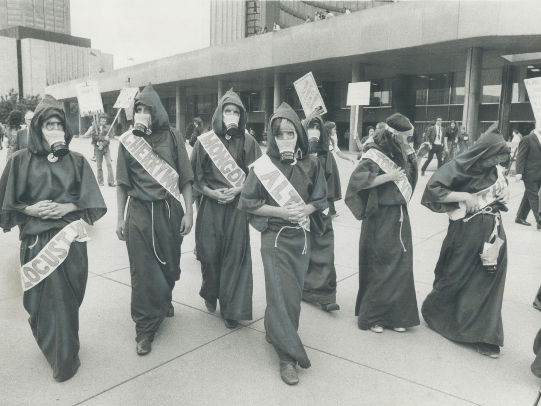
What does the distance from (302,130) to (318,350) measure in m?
1.69

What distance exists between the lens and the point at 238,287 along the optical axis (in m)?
4.03

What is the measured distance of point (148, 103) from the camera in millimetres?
3736

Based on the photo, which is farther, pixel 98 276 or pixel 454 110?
pixel 454 110

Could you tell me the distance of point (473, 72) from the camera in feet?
68.8

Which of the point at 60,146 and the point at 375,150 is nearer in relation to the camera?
the point at 60,146

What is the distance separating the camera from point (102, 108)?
1100cm

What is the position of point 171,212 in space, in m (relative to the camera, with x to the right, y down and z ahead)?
(-0.82, 0.08, 3.89)

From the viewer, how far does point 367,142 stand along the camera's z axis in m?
4.45

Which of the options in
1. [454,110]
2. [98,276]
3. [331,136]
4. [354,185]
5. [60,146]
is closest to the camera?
[60,146]

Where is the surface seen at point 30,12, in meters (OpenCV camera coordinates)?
(-1.84, -1.46, 3.59)

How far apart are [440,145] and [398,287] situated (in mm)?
11698

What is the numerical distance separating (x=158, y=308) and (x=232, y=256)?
74 cm

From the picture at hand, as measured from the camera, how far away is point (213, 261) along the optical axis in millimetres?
4122

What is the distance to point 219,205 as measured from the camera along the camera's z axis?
13.5 feet

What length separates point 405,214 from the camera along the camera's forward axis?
404 cm

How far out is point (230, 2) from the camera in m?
35.7

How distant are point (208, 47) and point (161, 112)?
28.7 metres

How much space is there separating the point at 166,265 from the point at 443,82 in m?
28.8

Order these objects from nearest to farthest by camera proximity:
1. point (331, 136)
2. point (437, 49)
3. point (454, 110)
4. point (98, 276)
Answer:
point (98, 276)
point (331, 136)
point (437, 49)
point (454, 110)

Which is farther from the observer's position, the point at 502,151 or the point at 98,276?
the point at 98,276

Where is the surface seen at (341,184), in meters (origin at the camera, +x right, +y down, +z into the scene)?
(2.07, -0.55, 13.71)

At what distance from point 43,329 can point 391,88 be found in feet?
100
